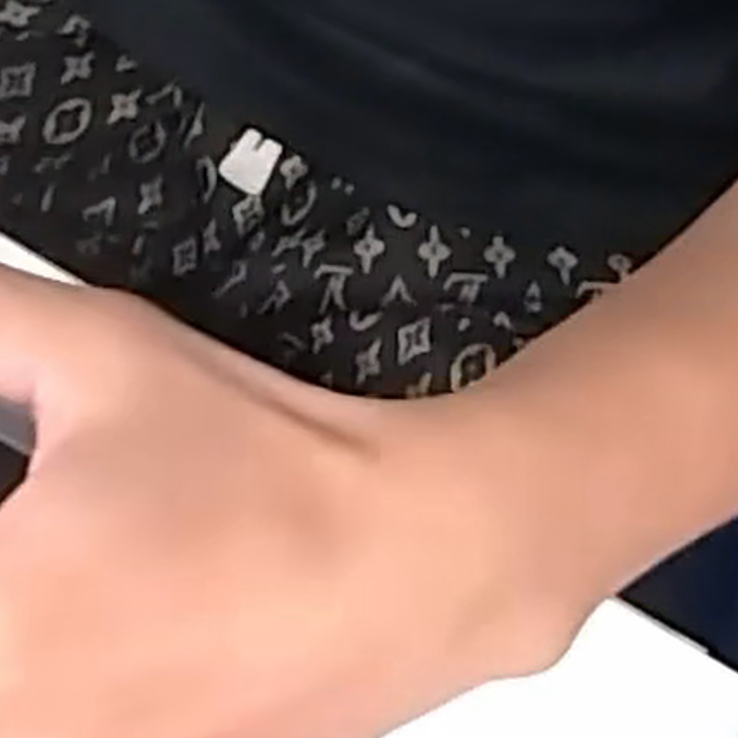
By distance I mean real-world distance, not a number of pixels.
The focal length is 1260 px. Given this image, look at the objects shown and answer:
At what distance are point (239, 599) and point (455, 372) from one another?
0.220 m

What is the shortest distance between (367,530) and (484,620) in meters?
0.027

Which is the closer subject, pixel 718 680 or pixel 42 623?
pixel 42 623

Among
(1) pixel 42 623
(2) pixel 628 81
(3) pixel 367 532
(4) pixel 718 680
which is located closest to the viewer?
(1) pixel 42 623

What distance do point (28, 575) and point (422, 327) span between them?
24.7 cm

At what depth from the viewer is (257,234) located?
1.439 ft

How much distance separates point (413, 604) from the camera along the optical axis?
8.53 inches

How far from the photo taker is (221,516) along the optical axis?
0.202m

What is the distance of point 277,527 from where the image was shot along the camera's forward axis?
8.09 inches

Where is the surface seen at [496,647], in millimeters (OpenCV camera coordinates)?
(21, 47, 226)

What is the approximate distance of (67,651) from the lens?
186 millimetres

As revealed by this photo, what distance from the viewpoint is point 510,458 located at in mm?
220

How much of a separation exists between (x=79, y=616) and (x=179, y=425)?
3.4cm

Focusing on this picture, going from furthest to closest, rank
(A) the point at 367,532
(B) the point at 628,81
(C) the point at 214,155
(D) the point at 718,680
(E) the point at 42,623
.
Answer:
(C) the point at 214,155, (B) the point at 628,81, (D) the point at 718,680, (A) the point at 367,532, (E) the point at 42,623

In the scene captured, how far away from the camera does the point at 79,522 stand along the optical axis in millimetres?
192

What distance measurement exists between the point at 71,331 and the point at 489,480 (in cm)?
7.4

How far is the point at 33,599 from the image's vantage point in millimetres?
184

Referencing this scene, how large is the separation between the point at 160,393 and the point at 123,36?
22.0 centimetres

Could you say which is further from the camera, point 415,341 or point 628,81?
point 415,341

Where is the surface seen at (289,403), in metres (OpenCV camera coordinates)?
(-0.013, 0.005, 0.216)

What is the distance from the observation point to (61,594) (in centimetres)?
18.6

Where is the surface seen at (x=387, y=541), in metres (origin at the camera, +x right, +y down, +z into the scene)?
(0.003, 0.027, 0.213)

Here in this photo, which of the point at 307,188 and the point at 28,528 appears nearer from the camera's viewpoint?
the point at 28,528
